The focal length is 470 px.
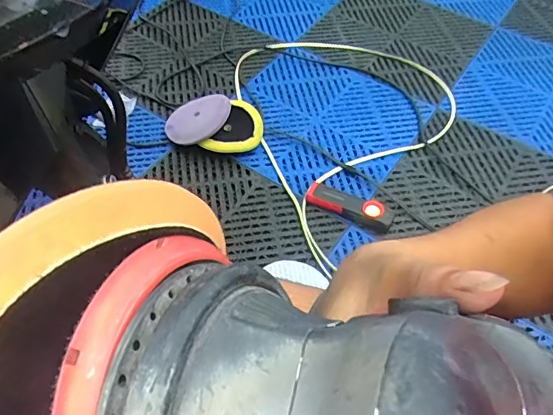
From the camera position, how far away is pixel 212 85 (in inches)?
43.18

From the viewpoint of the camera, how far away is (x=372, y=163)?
3.243 feet

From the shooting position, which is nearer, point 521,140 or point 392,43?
point 521,140

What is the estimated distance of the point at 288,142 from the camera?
100.3 cm

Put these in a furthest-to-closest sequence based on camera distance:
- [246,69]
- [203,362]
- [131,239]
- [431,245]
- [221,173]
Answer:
1. [246,69]
2. [221,173]
3. [431,245]
4. [131,239]
5. [203,362]

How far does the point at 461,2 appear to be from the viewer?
1338 mm

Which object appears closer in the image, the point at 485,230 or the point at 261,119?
the point at 485,230

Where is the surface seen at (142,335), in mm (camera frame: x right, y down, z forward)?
(-40, 38, 138)

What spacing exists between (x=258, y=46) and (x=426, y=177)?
0.532 metres

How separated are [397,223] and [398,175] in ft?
0.383

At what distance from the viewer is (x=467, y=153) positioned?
100.6 cm

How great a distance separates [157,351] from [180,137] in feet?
2.842

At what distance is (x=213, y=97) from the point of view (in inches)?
39.11

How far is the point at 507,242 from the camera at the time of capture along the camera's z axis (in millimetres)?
334

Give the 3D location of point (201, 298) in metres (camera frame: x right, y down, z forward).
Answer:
(-0.023, 0.028, 0.142)

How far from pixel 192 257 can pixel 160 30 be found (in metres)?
1.160

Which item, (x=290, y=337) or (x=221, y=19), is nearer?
(x=290, y=337)

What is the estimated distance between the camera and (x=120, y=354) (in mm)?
132

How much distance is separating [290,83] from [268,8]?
1.015 feet

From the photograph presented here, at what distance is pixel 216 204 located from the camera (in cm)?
91.5

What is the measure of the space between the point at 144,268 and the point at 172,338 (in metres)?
0.039

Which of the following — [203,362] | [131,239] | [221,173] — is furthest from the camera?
[221,173]

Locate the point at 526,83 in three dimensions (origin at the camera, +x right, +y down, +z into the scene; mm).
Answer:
(592, -294, 1138)
